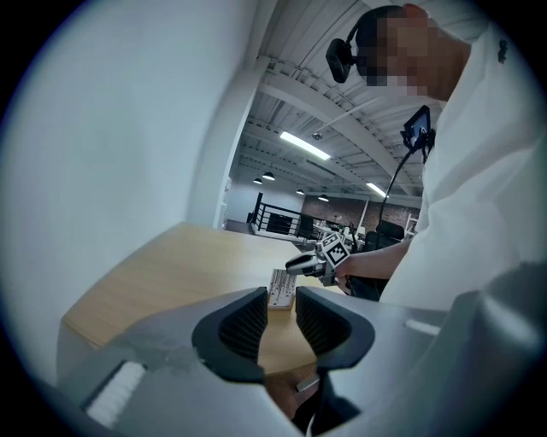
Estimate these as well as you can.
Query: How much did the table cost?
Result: Can't tell from the photo.
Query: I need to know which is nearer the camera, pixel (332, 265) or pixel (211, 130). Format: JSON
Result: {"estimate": "pixel (332, 265)"}
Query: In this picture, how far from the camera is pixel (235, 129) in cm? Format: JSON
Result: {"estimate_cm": 115}
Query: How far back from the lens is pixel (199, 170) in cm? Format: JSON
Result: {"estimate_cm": 112}
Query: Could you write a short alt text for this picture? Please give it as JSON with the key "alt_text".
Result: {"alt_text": "Fisheye view past dark gripper jaws of a person in a white top at a light wooden table in a large indoor space"}
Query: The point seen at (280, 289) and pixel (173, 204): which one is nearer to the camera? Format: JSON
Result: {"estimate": "point seen at (280, 289)"}
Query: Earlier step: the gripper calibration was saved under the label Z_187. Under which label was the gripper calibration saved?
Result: Z_187
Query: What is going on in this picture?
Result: Seen past a pair of dark gripper jaws, a person in a white top with a device strapped to their head stands at a light wooden table, holding a gripper with a black-and-white marker near a small pale object with dark marks.
